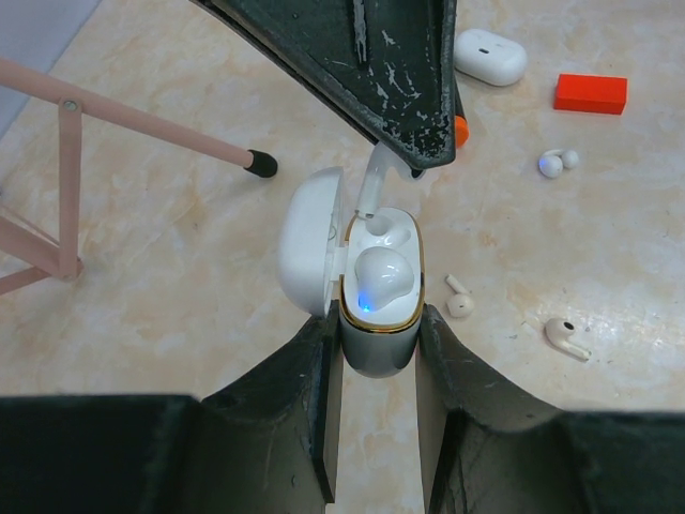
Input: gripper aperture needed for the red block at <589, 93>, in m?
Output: Around 0.027 m
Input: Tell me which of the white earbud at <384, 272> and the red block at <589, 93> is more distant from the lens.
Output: The red block
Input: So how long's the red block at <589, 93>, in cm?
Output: Around 5.0 cm
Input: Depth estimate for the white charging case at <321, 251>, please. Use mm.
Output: Around 115 mm
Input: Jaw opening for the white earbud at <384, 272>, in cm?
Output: Around 1.4 cm
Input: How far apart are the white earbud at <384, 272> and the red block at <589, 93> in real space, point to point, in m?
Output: Around 0.311 m
